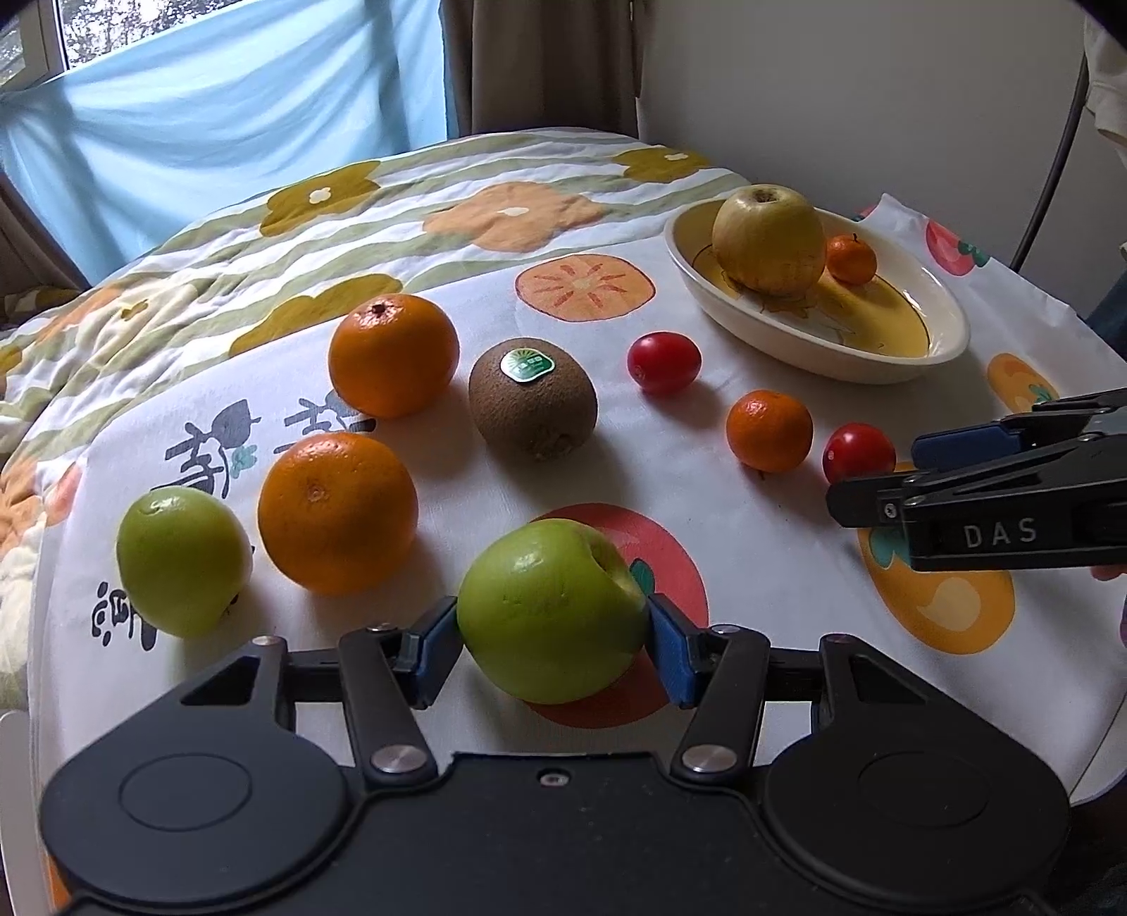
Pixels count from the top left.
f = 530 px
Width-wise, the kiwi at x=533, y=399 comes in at 1.9 inches.
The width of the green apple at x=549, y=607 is 1.9 inches.
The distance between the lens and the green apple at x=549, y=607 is 4.8 inches.
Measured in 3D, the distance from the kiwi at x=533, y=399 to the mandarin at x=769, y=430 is 3.7 inches.
